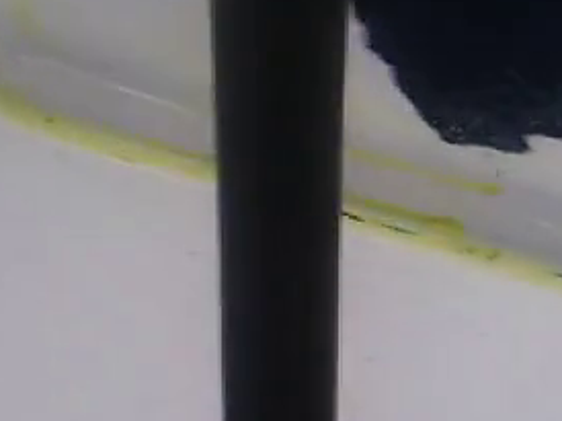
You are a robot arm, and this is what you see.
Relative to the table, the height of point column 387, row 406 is 0.0 inches.
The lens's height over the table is 9.3 inches.
